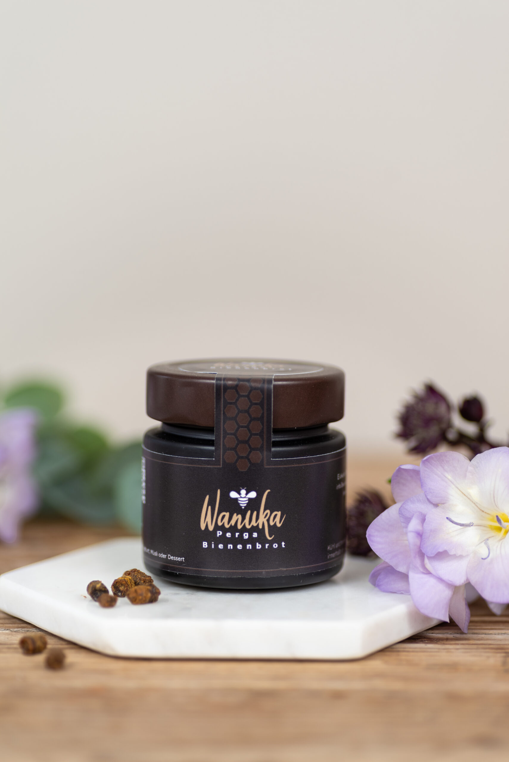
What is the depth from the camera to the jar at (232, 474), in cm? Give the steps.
Edge pixels: (255, 360), (255, 588)
Physical span across the line of sight ≈ 7.4 cm
Span in pixels = 588 - 360 = 228 px
Focal length ≈ 1900 px
Distance from the camera = focal length * physical span / span in pixels = 1900 * 7.4 / 228 = 61.7 cm
